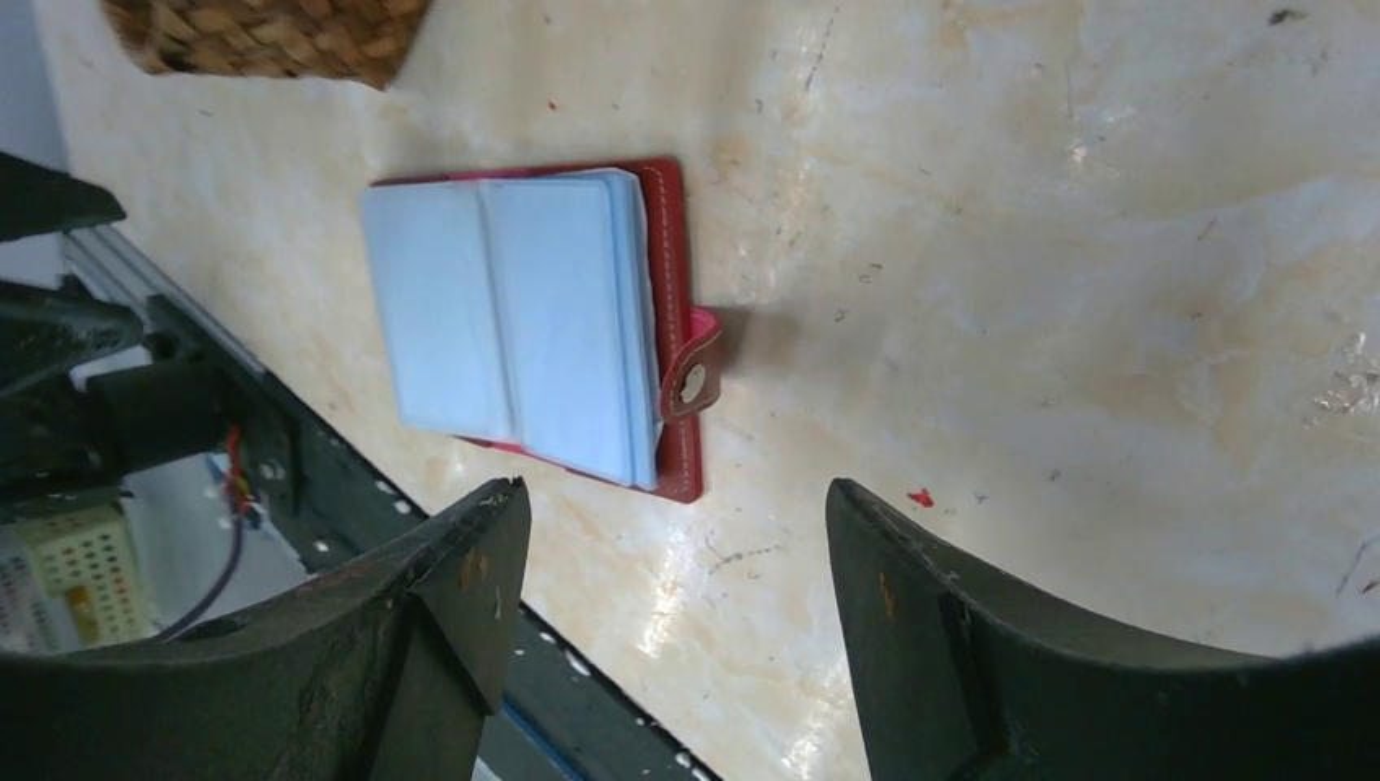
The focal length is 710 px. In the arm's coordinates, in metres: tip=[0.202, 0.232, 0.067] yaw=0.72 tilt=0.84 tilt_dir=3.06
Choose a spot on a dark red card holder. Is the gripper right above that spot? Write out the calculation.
Dark red card holder: pixel (697, 378)
Going straight down, the gripper lands at: (802, 422)
Gap right in the picture ≈ -0.014 m
Gap up in the picture ≈ 0.016 m
Picture right, in the arm's axes = (cos(yaw), sin(yaw)) = (cos(0.72), sin(0.72)) = (0.752, 0.659)
Picture up, in the arm's axes = (-sin(yaw), cos(yaw)) = (-0.659, 0.752)
Move = gap right × picture right + gap up × picture up = -0.014 × (0.752, 0.659) + 0.016 × (-0.659, 0.752) = (-0.021, 0.003) m
Target = tip + move = (0.202, 0.232) + (-0.021, 0.003) = (0.181, 0.235) m
Distance to move = √((-0.021)² + 0.003²) = 0.021 m
Lined up (within 0.02 m)? 0.021 ≥ 0.02, so no
